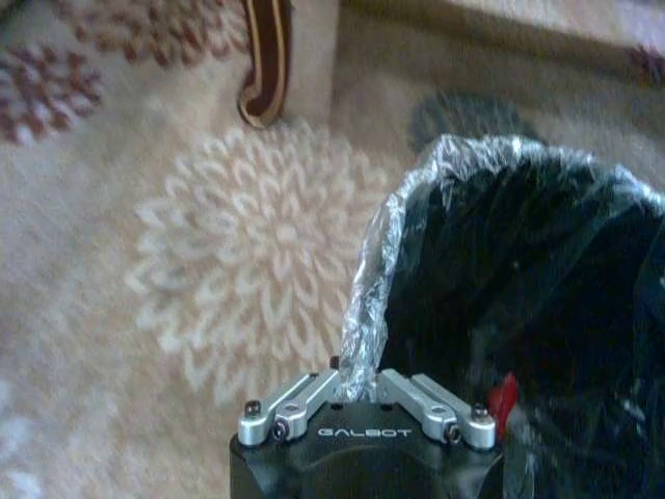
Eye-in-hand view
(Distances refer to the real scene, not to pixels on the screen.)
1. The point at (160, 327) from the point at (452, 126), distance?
25.3 inches
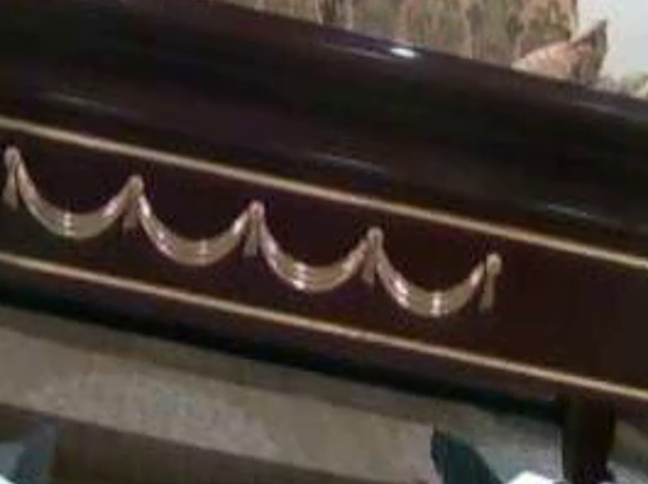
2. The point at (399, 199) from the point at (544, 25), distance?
75.5 inches
